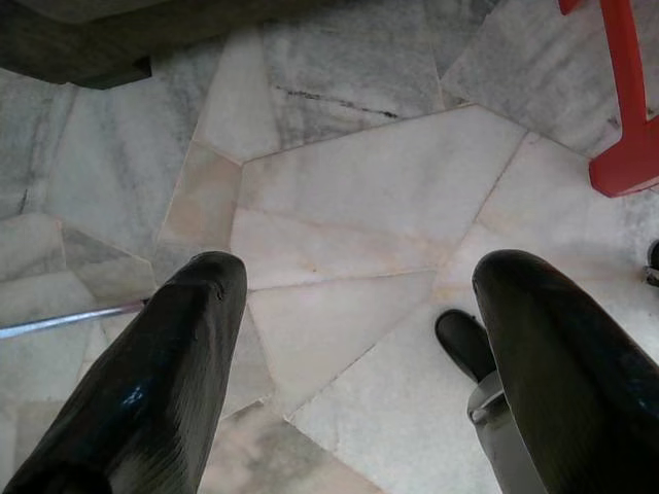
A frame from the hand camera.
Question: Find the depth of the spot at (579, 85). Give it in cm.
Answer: 62.5 centimeters

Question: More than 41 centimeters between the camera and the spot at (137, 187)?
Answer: Yes

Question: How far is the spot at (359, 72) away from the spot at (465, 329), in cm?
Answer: 44.6 centimeters

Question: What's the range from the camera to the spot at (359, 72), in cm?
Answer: 69.1 centimeters

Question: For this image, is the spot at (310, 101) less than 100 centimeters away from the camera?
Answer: Yes

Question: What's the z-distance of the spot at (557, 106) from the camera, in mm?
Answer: 631 millimeters

